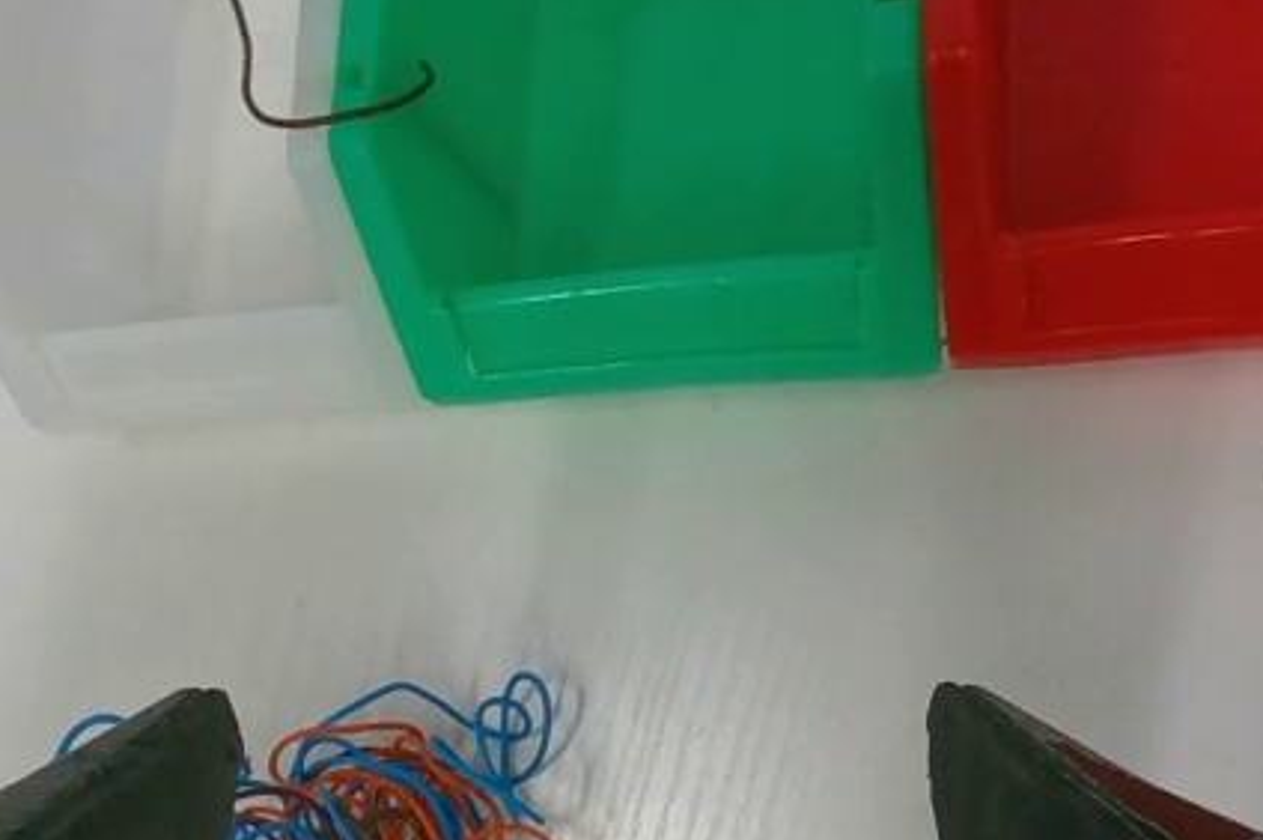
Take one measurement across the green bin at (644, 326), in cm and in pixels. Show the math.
True size ≈ 11.7 cm
Edge pixels: (345, 127), (922, 100)
Size in pixels = √((922 − 345)² + (127 − 100)²) = 578 px
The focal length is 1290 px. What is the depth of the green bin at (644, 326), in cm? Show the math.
Depth = focal length × true size / size in pixels = 1290 × 11.7 / 578 = 26.1 cm
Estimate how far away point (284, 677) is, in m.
0.34
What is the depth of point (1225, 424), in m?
0.27
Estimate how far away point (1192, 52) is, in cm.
28.6
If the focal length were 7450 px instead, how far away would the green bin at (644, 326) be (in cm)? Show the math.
Depth = focal length × true size / size in pixels = 7450 × 11.7 / 578 = 150.8 cm
